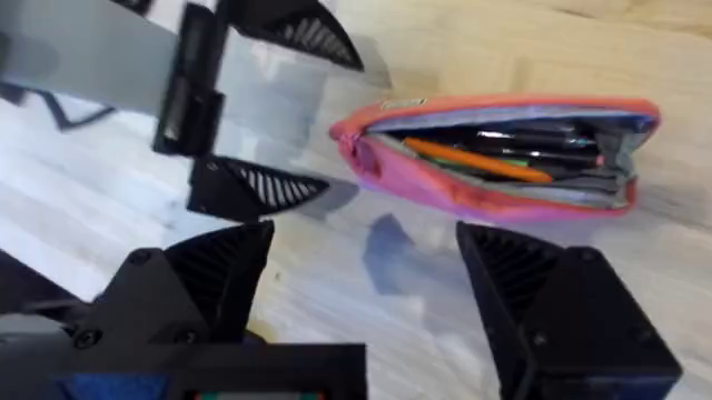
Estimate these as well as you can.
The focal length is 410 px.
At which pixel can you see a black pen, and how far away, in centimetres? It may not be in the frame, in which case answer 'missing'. x=534, y=140, 29.9 centimetres
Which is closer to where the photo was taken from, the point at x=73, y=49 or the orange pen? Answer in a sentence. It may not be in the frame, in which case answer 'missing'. It looks like the point at x=73, y=49 is nearer.
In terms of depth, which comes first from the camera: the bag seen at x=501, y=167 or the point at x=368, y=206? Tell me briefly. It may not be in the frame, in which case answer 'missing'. the bag seen at x=501, y=167
